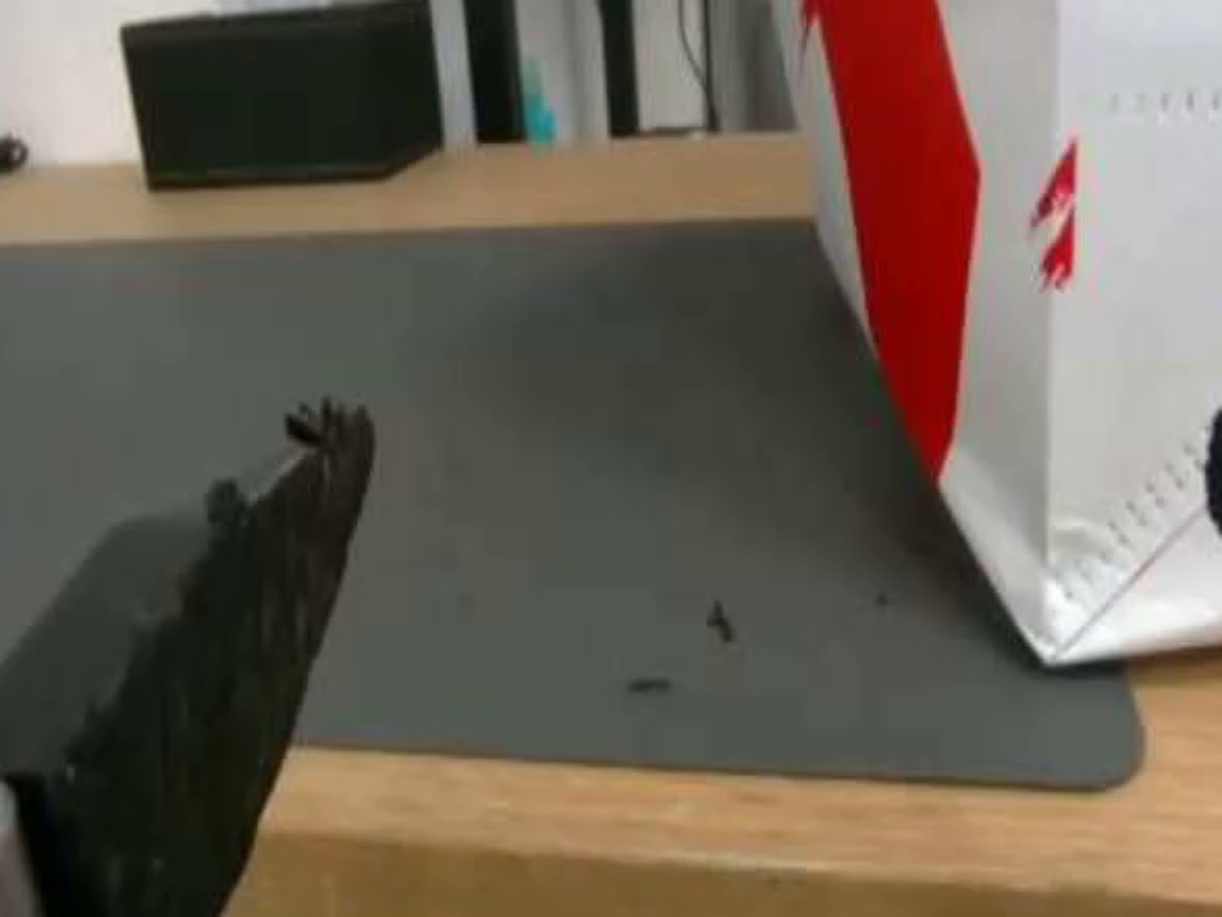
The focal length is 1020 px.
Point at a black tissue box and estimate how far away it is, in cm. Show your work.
Location: (267, 96)
Edges: (133, 110), (438, 82)
Size in pixels = √((438 - 133)² + (110 - 82)²) = 306 px
Physical size ≈ 22.9 cm
Depth = focal length · physical size / size in pixels = 1020 · 22.9 / 306 = 76.3 cm
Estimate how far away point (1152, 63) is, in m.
0.208
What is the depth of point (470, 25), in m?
0.997
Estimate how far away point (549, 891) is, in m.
0.222
